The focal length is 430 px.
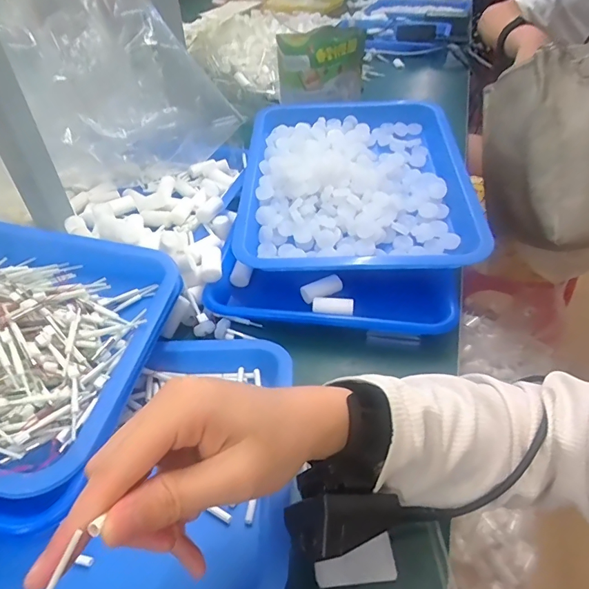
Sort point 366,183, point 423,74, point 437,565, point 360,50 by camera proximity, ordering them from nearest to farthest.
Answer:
point 437,565, point 366,183, point 360,50, point 423,74

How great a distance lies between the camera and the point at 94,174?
0.613 m

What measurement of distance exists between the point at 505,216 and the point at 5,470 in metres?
0.783

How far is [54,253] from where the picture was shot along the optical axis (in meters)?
0.414

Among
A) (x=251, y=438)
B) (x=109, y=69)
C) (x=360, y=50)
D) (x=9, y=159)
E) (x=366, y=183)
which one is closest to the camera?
(x=251, y=438)

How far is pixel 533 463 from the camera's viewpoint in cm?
28.5

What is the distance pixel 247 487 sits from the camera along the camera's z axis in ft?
0.607

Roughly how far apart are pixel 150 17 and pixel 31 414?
479mm

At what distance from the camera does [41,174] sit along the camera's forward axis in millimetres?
432

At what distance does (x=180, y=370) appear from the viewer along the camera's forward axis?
0.384 meters

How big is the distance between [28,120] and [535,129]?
0.620m

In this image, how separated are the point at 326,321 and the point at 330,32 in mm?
459

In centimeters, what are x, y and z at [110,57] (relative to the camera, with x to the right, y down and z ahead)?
(-24.3, -31.2, 57.1)

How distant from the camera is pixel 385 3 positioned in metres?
1.407

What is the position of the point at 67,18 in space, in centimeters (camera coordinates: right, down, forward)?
(-27.9, -33.9, 53.3)

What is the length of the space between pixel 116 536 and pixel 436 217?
0.434m

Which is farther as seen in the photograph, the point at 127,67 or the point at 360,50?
the point at 360,50

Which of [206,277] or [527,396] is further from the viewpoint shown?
[206,277]

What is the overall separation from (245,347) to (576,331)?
1.501 metres

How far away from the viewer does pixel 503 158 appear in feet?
2.200

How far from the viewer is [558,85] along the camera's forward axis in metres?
0.596

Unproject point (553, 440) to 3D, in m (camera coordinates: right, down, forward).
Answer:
(0.166, 0.094, 0.279)
